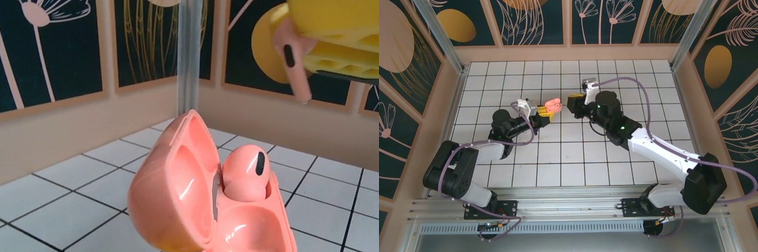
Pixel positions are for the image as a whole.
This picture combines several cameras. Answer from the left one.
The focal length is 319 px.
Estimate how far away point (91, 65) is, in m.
0.584
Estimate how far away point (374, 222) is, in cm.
49.6
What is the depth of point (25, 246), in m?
0.376
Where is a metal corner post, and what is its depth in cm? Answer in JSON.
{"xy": [192, 30], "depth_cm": 79.5}
